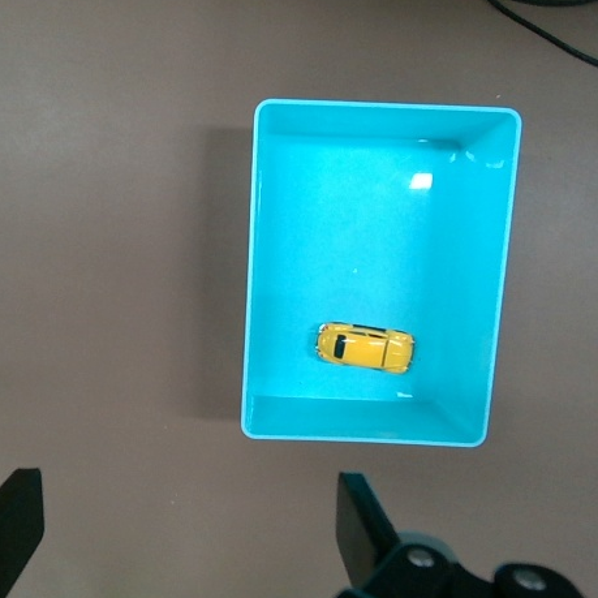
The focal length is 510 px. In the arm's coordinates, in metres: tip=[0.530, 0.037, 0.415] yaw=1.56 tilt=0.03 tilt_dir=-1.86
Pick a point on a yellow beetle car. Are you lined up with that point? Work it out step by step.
Yellow beetle car: at (365, 347)
Where the gripper would land: (225, 313)
Offset right in the image ≈ 0.151 m
Offset up in the image ≈ -0.034 m
Image right, in the arm's axes = (cos(yaw), sin(yaw)) = (cos(1.56), sin(1.56)) = (0.011, 1.000)
Image up, in the arm's axes = (-sin(yaw), cos(yaw)) = (-1.000, 0.011)
Move = offset right * image right + offset up * image up = 0.151 * (0.011, 1.000) + (-0.034) * (-1.000, 0.011) = (0.036, 0.151) m
Target = tip + move = (0.530, 0.037) + (0.036, 0.151) = (0.566, 0.188) m
Length of the move = sqrt(0.036^2 + 0.151^2) = 0.155 m
Lined up (within 0.02 m)? 0.155 >= 0.02, so no
